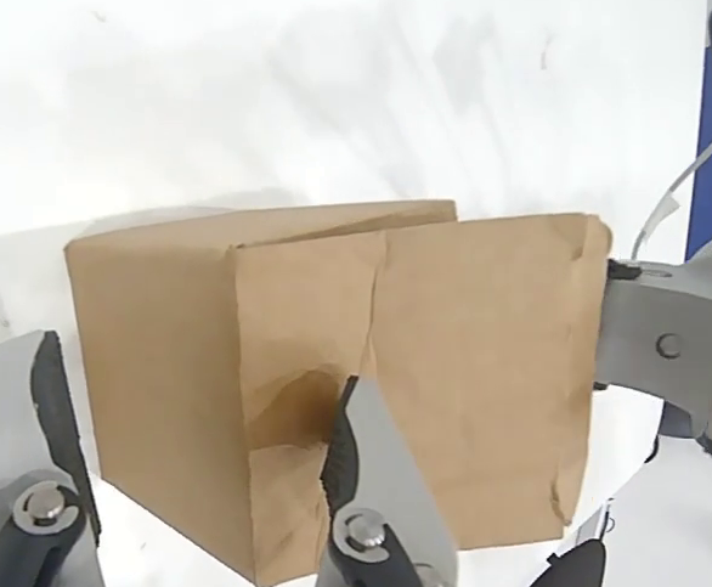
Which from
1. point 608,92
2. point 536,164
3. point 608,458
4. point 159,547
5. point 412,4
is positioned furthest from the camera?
point 608,458

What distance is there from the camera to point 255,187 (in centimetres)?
22.4

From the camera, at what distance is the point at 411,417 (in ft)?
0.512

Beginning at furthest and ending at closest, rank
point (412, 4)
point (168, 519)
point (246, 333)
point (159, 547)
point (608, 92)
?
point (608, 92), point (412, 4), point (159, 547), point (168, 519), point (246, 333)

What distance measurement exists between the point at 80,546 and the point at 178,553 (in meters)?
0.153

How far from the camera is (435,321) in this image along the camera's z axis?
0.505ft

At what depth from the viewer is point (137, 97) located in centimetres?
18.3

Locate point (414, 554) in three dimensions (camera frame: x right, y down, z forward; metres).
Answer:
(0.010, 0.040, 0.090)

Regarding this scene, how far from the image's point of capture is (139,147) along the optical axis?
7.25 inches

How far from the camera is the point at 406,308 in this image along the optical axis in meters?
0.148

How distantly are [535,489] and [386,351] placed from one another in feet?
0.248

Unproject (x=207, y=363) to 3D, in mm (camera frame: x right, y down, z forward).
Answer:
(-32, 15, 124)

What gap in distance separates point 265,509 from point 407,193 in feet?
0.654

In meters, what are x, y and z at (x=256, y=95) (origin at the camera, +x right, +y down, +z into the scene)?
(-0.036, -0.071, 0.221)

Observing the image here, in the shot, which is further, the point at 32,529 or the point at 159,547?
the point at 159,547

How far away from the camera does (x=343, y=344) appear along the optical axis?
136 millimetres

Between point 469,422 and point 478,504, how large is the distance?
27mm

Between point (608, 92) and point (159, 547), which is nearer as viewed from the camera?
point (159, 547)

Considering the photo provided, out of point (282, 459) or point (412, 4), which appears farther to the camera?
point (412, 4)

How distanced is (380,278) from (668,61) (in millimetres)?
483

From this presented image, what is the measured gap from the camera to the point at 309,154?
0.244m

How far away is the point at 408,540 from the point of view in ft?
0.302

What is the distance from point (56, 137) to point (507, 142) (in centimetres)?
26.0
